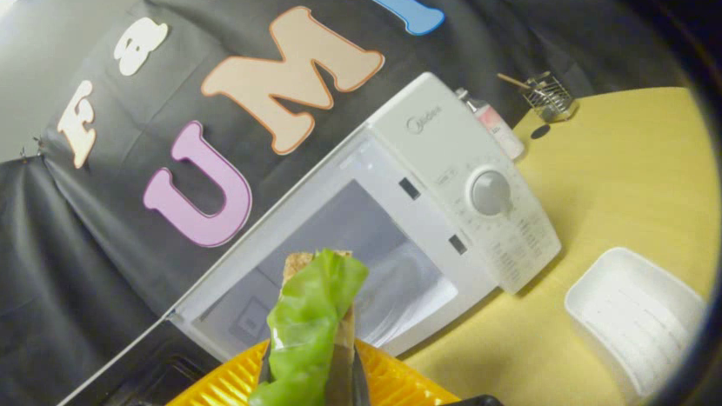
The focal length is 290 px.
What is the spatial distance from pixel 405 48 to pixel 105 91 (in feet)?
2.978

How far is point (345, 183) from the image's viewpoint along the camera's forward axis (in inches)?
9.40

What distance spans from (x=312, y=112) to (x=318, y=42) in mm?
207

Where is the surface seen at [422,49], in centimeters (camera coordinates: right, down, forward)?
(16.6, -41.3, 55.8)

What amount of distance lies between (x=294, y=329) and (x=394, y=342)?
8.93 inches

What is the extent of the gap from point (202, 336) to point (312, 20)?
2.444 ft

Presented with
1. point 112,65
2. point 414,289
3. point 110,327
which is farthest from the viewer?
point 112,65

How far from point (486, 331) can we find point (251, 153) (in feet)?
1.896

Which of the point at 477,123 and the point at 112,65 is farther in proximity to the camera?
the point at 112,65

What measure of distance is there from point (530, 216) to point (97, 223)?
1078 mm

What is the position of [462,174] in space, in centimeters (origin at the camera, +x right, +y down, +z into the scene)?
(8.2, -2.7, 21.4)

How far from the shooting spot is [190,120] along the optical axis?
0.563m

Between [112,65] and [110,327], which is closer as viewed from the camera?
[110,327]

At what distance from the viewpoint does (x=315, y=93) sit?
1.856 feet

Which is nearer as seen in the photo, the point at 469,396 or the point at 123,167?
the point at 469,396

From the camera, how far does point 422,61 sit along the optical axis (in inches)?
22.18

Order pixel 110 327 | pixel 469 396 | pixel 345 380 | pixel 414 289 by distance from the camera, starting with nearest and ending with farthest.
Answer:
pixel 345 380 → pixel 469 396 → pixel 414 289 → pixel 110 327

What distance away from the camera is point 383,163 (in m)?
0.232

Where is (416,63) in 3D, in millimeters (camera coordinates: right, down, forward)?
(144, -364, 564)

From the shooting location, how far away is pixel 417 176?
0.743ft

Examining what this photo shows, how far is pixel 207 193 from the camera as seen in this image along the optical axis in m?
0.595

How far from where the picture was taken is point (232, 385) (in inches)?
2.93

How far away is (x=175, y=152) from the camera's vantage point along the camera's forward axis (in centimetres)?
57.5
